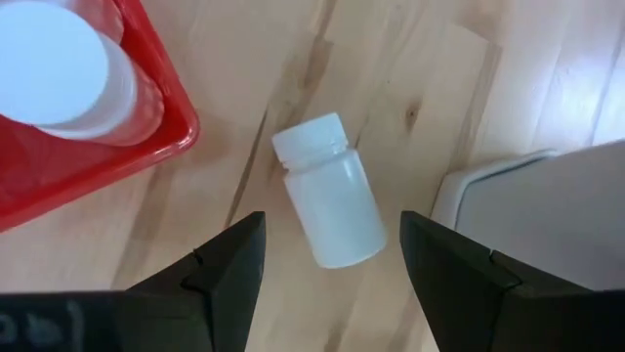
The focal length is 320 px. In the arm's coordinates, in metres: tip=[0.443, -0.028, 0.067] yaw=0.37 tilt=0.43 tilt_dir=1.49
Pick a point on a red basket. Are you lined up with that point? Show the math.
Red basket: at (59, 166)
Spot straight below the gripper: (316, 216)
Offset right in the image: about -0.122 m
Offset up in the image: about 0.023 m
Image right, in the arm's axes = (cos(yaw), sin(yaw)) = (cos(0.37), sin(0.37)) = (0.932, 0.362)
Image up, in the arm's axes = (-sin(yaw), cos(yaw)) = (-0.362, 0.932)
Move = offset right * image right + offset up * image up = -0.122 * (0.932, 0.362) + 0.023 * (-0.362, 0.932) = (-0.122, -0.023) m
Target = tip + move = (0.443, -0.028) + (-0.122, -0.023) = (0.321, -0.051) m
Length of the move = sqrt((-0.122)^2 + (-0.023)^2) = 0.124 m
Lined up (within 0.02 m)? 0.124 >= 0.02, so no
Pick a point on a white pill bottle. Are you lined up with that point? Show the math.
White pill bottle: at (330, 204)
Spot straight below the gripper: (316, 216)
Offset right in the image: about 0.005 m
Offset up in the image: about 0.005 m
Image right, in the arm's axes = (cos(yaw), sin(yaw)) = (cos(0.37), sin(0.37)) = (0.932, 0.362)
Image up, in the arm's axes = (-sin(yaw), cos(yaw)) = (-0.362, 0.932)
Move = offset right * image right + offset up * image up = 0.005 * (0.932, 0.362) + 0.005 * (-0.362, 0.932) = (0.003, 0.006) m
Target = tip + move = (0.443, -0.028) + (0.003, 0.006) = (0.446, -0.022) m
Length of the move = sqrt(0.003^2 + 0.006^2) = 0.007 m
Lined up (within 0.02 m)? 0.007 < 0.02, so yes
